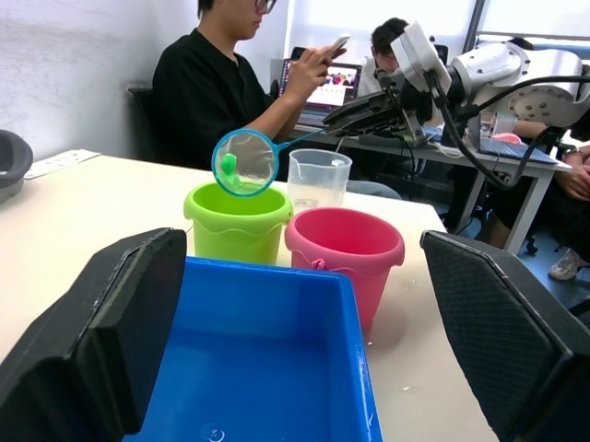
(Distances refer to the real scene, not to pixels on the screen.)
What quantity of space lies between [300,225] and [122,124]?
75.1cm

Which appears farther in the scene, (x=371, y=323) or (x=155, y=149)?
(x=155, y=149)

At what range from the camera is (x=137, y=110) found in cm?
97.5

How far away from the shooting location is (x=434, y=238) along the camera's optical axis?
3.76 inches

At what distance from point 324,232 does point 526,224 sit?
1086 millimetres

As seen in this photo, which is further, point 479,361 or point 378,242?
point 378,242

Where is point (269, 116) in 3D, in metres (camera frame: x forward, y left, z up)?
(0.943, 0.054, 0.270)

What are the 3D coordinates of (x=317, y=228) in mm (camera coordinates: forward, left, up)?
(381, -28, -9)

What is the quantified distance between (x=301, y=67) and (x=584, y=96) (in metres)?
0.66

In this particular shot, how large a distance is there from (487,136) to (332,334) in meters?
1.44

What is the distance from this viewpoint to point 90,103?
81.2 cm

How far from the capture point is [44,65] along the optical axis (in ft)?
2.26

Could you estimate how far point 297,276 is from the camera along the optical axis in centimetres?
28.5

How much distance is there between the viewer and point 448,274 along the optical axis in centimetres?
8.7

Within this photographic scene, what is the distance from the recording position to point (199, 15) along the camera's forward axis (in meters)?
0.97

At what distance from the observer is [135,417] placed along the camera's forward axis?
2.64 inches

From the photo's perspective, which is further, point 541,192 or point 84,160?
point 541,192
